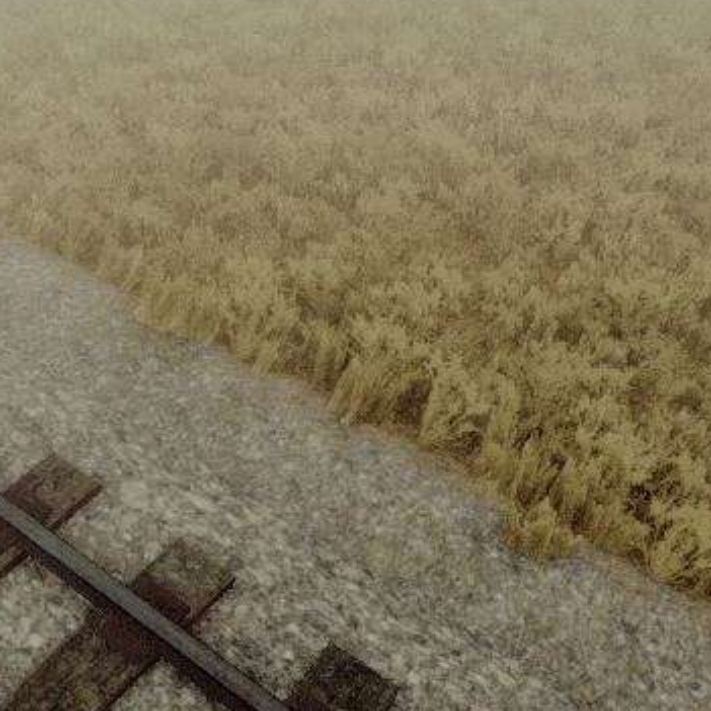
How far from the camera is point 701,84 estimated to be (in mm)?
9508

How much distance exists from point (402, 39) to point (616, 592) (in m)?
8.12

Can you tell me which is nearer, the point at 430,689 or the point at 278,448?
the point at 430,689

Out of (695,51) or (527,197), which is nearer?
(527,197)

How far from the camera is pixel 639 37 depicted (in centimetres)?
1073

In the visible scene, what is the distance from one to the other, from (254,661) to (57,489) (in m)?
1.64

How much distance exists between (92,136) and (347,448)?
5729 mm

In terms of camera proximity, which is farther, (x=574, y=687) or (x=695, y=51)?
(x=695, y=51)

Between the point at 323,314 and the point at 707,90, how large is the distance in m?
6.88

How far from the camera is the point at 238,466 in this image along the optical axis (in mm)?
4279

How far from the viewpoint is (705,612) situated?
3715 mm

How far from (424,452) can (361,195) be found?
3.39m

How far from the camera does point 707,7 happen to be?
1186 cm

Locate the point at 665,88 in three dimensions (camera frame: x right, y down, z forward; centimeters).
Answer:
(440, -367, 983)

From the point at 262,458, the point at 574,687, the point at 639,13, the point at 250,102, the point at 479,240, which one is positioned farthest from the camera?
the point at 639,13

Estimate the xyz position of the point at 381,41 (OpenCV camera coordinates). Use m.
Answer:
(0.41, -4.60, 10.64)

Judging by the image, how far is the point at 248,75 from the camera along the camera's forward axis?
391 inches

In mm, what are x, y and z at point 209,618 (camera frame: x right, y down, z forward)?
(-787, 1428, 3324)

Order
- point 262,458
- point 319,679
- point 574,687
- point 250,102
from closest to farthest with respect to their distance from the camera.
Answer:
point 319,679 → point 574,687 → point 262,458 → point 250,102

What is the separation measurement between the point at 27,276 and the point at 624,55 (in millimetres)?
9064

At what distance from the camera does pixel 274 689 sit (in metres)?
3.05

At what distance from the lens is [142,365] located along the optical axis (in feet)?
16.3

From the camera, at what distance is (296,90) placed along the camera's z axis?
9.29 m
